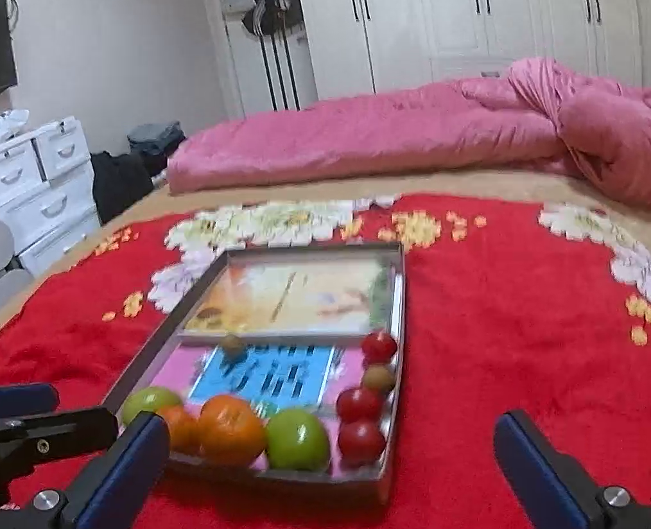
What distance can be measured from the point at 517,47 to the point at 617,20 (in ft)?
2.793

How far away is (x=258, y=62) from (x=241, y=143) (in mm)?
2741

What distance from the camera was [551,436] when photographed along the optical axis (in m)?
0.218

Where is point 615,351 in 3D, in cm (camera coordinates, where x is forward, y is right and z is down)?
(25.6, 24.0, 6.6)

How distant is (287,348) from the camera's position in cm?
34.7

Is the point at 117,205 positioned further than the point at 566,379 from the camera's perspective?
Yes

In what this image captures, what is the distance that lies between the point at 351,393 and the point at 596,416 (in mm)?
181

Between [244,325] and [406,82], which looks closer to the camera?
[244,325]

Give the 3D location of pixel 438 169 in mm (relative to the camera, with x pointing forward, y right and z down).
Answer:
(770, 229, -198)

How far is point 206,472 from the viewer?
8.54 inches

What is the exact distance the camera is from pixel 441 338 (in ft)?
1.062

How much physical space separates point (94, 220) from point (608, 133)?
1790mm

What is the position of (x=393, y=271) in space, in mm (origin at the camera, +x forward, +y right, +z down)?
(426, 74, 8)

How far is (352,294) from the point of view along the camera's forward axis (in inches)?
15.78

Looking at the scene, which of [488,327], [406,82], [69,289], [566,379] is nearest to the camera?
[566,379]

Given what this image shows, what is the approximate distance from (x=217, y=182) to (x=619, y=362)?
2.791 feet

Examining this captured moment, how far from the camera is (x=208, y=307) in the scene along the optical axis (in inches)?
16.32

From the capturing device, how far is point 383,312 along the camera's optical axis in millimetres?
360

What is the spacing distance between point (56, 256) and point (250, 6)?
8.982 ft

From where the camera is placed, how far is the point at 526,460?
82 mm

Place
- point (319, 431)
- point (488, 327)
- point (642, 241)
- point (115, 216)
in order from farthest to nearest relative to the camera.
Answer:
point (115, 216), point (642, 241), point (488, 327), point (319, 431)

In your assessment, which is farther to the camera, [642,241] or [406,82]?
[406,82]

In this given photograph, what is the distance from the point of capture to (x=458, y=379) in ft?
0.915
